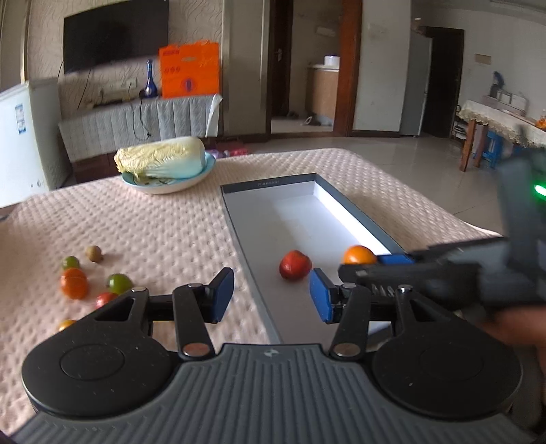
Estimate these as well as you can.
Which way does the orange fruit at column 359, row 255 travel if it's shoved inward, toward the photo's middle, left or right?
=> left
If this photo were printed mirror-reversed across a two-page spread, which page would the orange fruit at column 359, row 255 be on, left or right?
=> left
